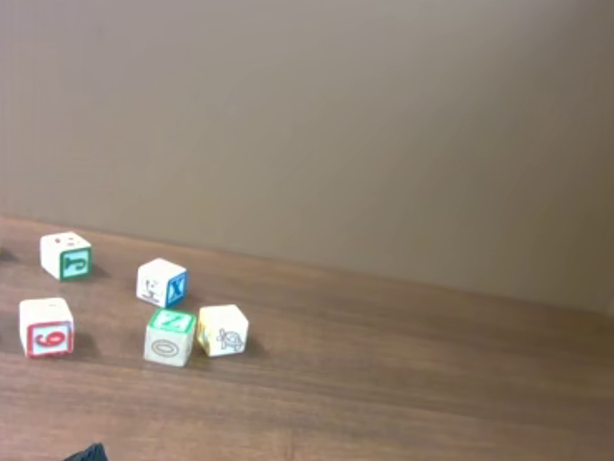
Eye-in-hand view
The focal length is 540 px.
Question: How far should the jaws open to grab the green-faced cube @ [172, 325]? No need to be exact.
Answer: 3 centimetres

Question: How far does the green-faced cube @ [172, 325] lie from the point of view of this shot? No need to be exact.
Answer: 40 centimetres

Question: Estimate how far the green-faced cube @ [172, 325] lies from the white cube @ [223, 323] in the physical scene. No need to be exact.
Answer: 4 centimetres

